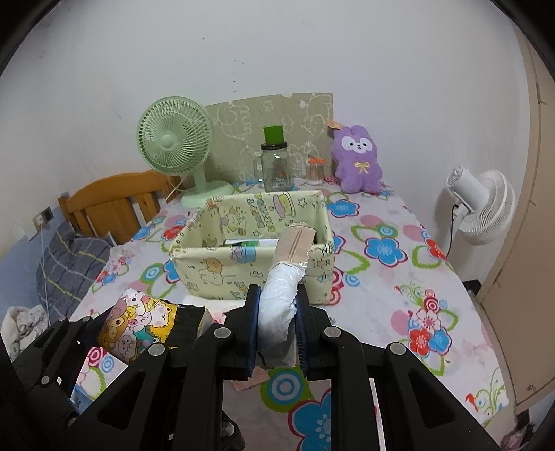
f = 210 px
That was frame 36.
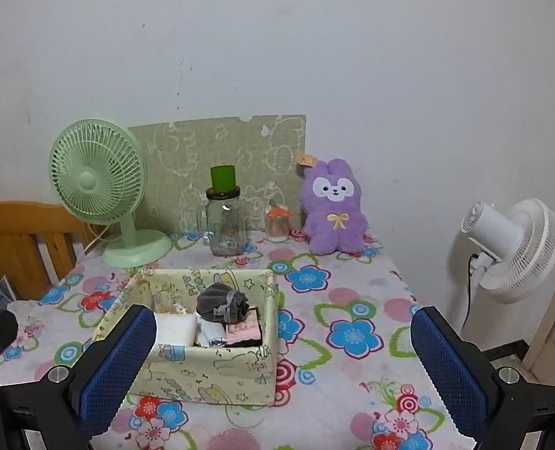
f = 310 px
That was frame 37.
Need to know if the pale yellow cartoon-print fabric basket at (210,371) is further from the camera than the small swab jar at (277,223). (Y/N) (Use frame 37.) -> N
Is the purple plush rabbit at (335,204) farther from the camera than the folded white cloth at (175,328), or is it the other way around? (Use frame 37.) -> The purple plush rabbit is farther.
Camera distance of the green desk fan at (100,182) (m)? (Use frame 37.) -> Looks like 0.494 meters.
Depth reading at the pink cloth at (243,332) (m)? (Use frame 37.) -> Somewhere near 0.338 meters.
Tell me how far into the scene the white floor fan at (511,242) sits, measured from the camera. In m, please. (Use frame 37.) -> The camera is 0.591 meters from the white floor fan at (511,242).
